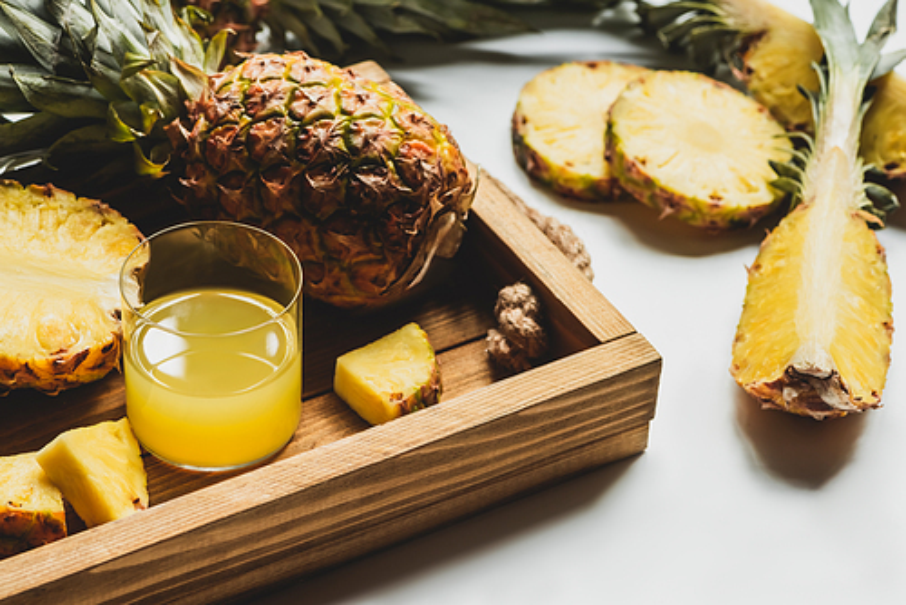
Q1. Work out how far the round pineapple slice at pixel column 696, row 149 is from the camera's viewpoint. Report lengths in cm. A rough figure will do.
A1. 88

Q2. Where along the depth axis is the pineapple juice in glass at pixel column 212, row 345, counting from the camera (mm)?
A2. 638

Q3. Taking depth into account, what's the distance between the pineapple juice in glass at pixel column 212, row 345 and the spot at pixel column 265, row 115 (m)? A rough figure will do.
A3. 0.13

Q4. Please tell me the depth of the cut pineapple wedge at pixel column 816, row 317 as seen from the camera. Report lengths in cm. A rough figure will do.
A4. 73

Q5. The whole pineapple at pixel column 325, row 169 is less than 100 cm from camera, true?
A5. Yes

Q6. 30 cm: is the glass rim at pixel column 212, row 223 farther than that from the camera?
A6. Yes

